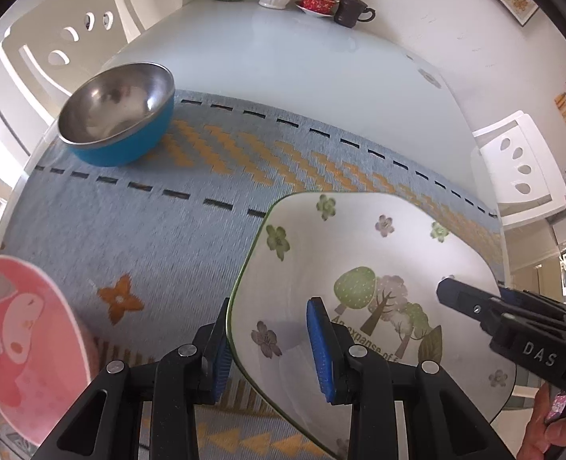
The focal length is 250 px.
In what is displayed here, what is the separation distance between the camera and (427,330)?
0.473 ft

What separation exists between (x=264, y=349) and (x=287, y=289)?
4.0 centimetres

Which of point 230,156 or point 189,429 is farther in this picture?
point 230,156

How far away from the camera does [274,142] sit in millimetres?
251

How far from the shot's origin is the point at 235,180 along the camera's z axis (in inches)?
8.78

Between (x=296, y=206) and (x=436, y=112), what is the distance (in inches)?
19.16

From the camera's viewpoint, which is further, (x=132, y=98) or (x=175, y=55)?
(x=175, y=55)

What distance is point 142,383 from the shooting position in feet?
0.191

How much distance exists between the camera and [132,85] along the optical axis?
0.588 ft

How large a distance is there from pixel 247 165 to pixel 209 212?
62 mm

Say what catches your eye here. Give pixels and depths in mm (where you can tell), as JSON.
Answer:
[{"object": "blue bowl", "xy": [114, 110], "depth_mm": 180}, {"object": "white square dish", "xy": [374, 263], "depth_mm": 160}, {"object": "pink cartoon plate", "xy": [15, 341]}]

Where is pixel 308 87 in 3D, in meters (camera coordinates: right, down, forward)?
(0.038, -0.206, 0.309)

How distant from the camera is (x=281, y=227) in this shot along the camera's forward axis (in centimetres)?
13.6

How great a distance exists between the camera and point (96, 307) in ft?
0.491

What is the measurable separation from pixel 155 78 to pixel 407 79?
530 mm

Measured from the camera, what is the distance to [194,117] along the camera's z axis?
0.240m

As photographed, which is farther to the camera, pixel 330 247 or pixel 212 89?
pixel 212 89

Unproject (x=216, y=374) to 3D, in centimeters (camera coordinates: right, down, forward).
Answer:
(-2.1, 4.6, 6.7)
